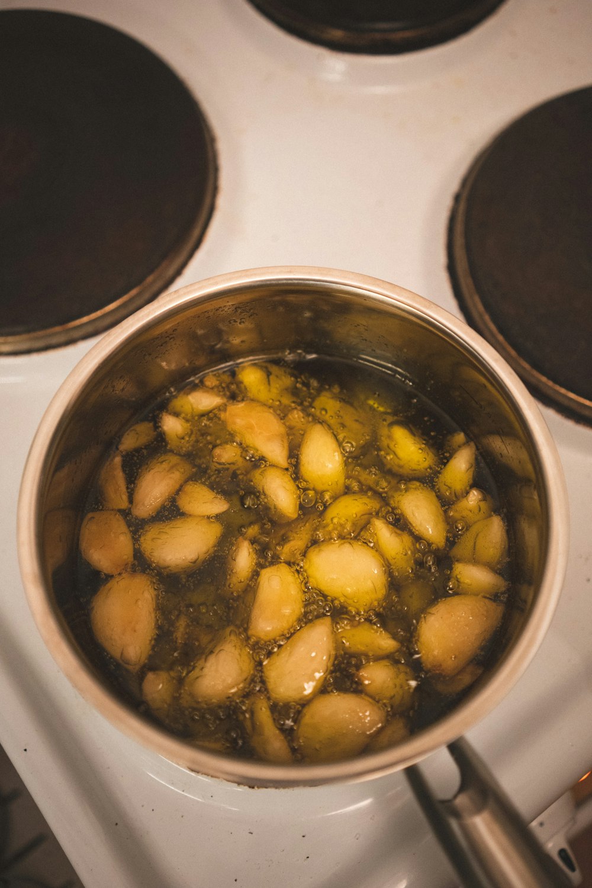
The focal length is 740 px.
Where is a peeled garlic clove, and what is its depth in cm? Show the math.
Pixel: (125, 618)
Endpoints: (125, 574), (126, 667)
Size in the image = √((126 − 125)² + (667 − 574)²) = 93 px
Physical size ≈ 3.2 cm
Distance = focal length × physical size ÷ size in the image = 740 × 3.2 ÷ 93 = 25.5 cm
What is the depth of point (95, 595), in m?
0.257
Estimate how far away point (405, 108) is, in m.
0.343
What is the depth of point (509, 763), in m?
0.257
